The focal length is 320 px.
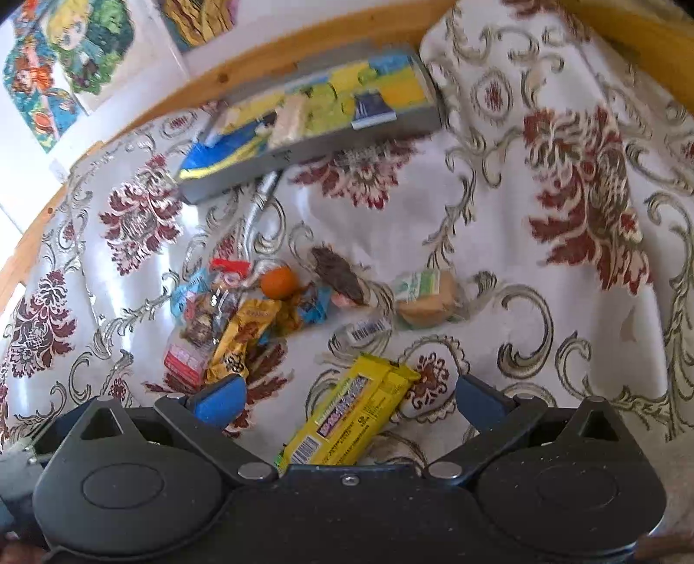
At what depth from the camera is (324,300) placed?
292mm

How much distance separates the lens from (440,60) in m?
0.327

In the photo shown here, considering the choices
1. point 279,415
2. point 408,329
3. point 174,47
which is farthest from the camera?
point 174,47

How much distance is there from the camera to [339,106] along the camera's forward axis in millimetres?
411

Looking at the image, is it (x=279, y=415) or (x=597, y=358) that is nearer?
(x=597, y=358)

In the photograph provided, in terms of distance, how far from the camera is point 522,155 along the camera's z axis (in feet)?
0.801

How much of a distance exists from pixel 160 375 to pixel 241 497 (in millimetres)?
333

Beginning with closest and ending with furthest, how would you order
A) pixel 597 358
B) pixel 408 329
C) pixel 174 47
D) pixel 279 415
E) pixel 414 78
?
pixel 597 358 → pixel 279 415 → pixel 408 329 → pixel 414 78 → pixel 174 47

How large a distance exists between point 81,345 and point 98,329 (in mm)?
36

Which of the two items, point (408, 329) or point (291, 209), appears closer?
point (408, 329)

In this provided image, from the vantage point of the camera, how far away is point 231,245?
13.89 inches

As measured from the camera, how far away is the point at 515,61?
23.8cm

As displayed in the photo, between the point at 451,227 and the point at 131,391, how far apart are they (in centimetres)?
36.6

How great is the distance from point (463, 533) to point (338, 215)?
321 mm

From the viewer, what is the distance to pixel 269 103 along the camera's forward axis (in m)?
0.493

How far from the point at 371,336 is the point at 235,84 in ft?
1.747

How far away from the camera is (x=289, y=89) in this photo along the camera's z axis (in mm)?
487

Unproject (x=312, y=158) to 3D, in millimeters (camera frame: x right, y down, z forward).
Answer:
(-45, -165, 355)

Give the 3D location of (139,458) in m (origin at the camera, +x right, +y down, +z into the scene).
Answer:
(-0.046, 0.034, 0.053)

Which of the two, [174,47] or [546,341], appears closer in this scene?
[546,341]

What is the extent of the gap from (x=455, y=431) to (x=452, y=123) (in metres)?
0.292

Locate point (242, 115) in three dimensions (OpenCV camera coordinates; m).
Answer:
(-0.199, -0.337, 0.503)

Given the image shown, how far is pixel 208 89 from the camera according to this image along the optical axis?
47.9 centimetres
